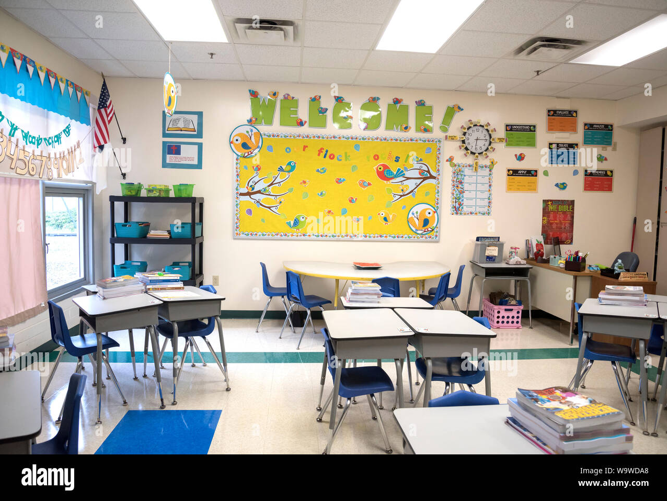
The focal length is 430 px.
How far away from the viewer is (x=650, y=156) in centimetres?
617

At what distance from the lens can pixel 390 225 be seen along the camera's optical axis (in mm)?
6165

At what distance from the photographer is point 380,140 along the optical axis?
6041 mm

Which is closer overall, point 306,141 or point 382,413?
point 382,413

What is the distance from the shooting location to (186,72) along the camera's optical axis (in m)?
5.52

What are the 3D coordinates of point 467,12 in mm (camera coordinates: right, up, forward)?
(1166, 2068, 3746)

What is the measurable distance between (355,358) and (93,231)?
4336mm

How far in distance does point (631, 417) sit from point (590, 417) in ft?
7.82

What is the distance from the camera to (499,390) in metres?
3.75

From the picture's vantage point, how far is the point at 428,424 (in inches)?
69.9

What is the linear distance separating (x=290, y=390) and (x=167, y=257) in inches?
122

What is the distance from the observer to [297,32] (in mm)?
4216

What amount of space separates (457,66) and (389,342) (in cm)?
371

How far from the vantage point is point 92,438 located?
9.38ft

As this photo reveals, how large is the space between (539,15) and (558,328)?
4.07m

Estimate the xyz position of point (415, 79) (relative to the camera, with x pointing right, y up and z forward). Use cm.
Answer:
(106, 221, 558)

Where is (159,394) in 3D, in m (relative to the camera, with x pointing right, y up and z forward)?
(-1.44, -1.19, 3.59)

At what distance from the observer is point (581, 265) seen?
532 cm

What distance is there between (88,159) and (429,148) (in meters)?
4.46

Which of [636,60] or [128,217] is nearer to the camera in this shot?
[636,60]
